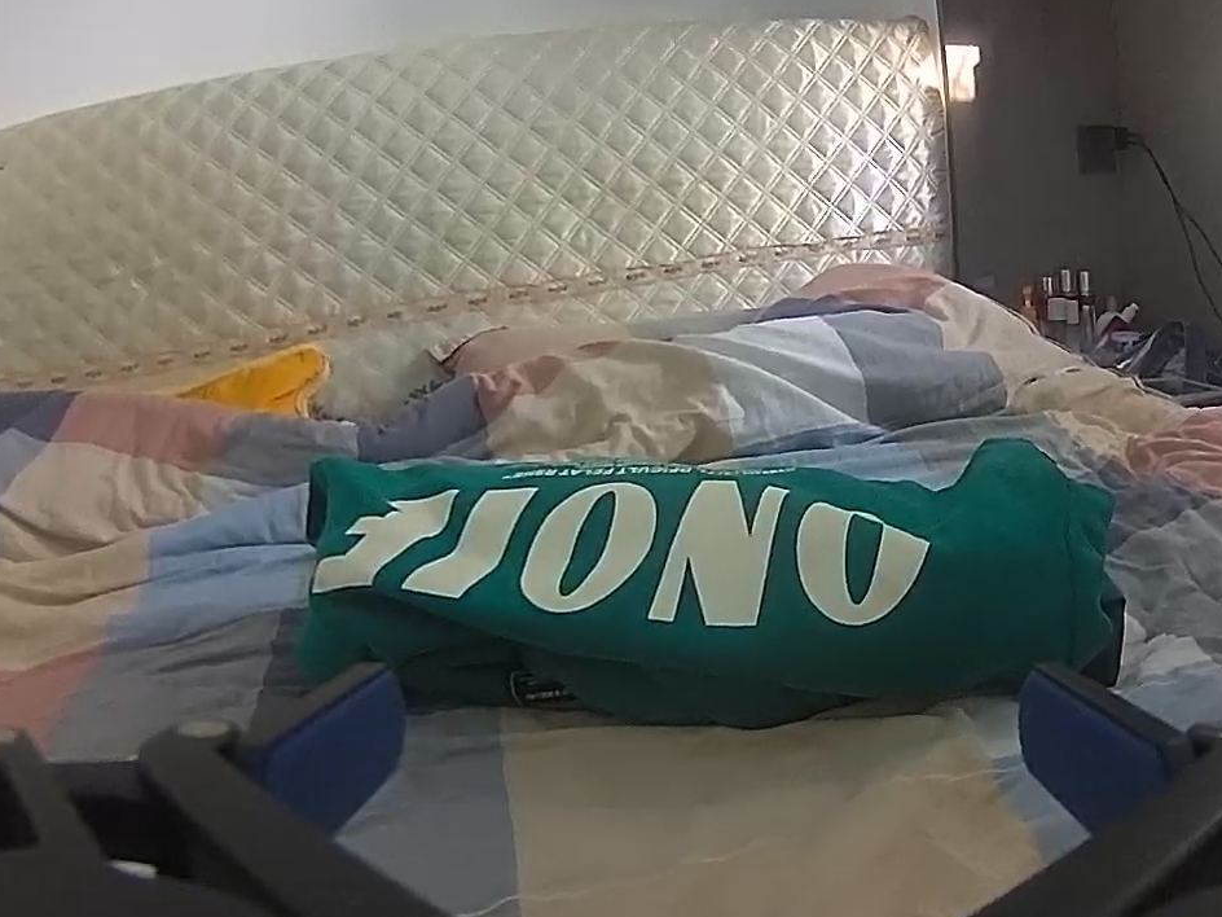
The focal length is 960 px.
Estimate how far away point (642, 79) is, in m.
1.280
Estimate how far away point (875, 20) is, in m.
1.403
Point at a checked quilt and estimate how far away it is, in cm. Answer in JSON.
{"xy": [724, 807], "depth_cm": 43.0}
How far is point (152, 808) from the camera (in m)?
0.074
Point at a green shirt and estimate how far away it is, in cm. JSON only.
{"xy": [711, 580], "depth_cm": 44.3}
